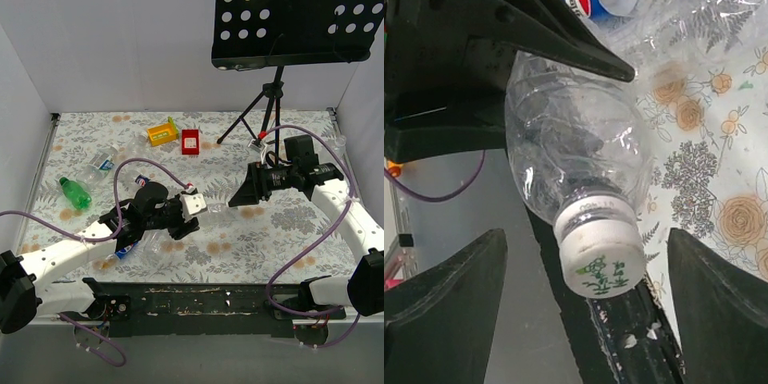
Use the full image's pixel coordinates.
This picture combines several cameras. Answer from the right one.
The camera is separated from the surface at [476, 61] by 0.24 m.
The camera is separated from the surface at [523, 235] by 0.57 m.
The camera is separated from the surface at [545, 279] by 0.52 m.
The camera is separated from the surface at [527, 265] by 0.56 m.
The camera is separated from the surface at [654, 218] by 0.40 m.
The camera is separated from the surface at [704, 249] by 0.12 m.
